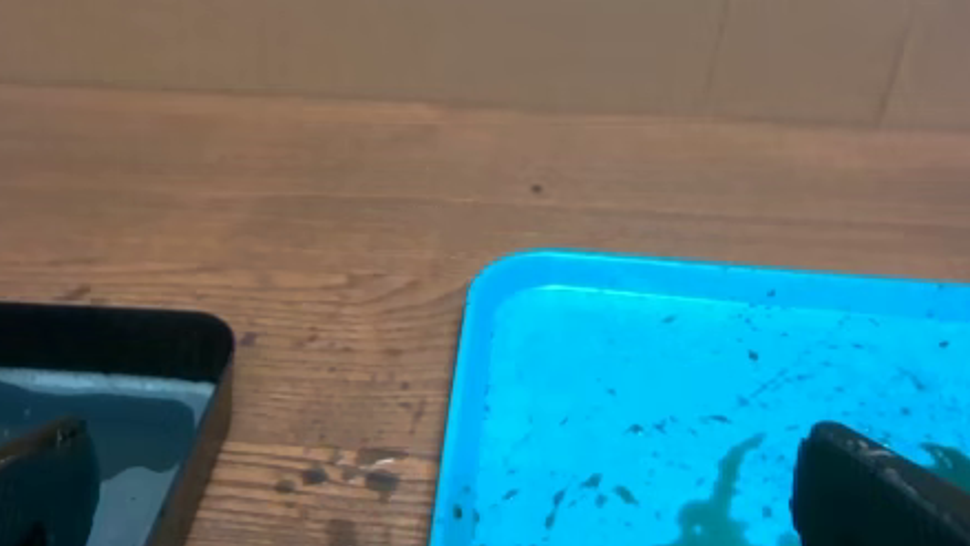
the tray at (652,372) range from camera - 336 mm
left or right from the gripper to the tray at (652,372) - right
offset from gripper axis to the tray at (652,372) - right 98 mm, down 148 mm
